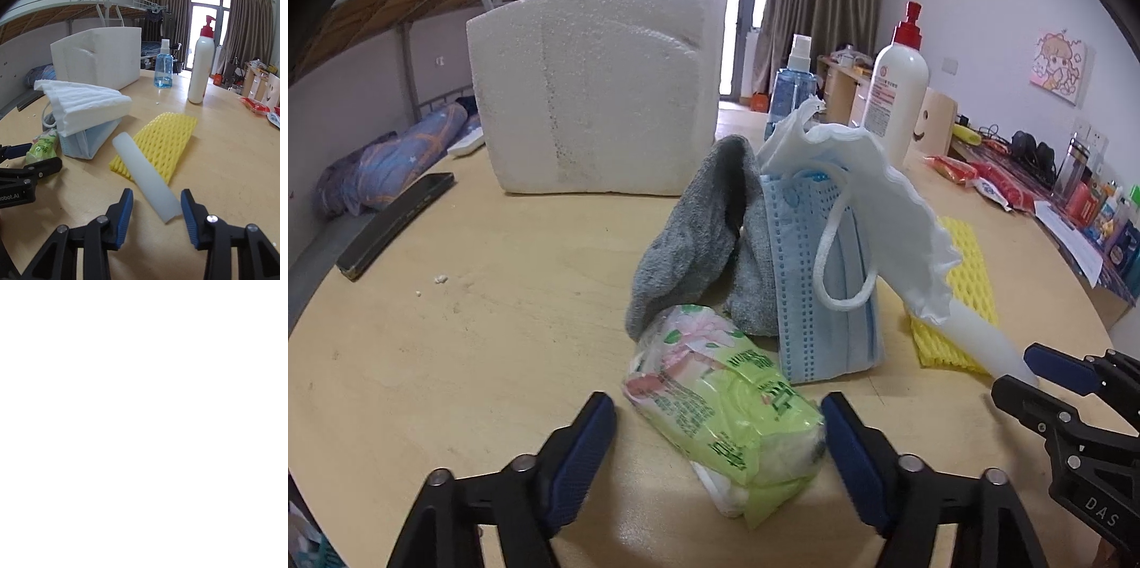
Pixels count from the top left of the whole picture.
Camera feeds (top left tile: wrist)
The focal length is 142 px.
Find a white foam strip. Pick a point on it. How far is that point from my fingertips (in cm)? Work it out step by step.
Where the fingertips would meet: at (157, 194), depth ~ 12.9 cm
White foam strip: at (146, 176), depth ~ 13.0 cm
Ahead = object depth - fingertip depth = 13.0 - 12.9 = 0.1 cm
Right of the fingertips ~ -1.1 cm
Down from the fingertips ~ -1.7 cm
Straight-line distance = sqrt(ahead**2 + right**2 + down**2) = sqrt(0.1**2 + (-1.1)**2 + (-1.7)**2) = 2.0 cm
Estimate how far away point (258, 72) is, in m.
1.12
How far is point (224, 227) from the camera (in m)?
0.06
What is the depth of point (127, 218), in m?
0.09
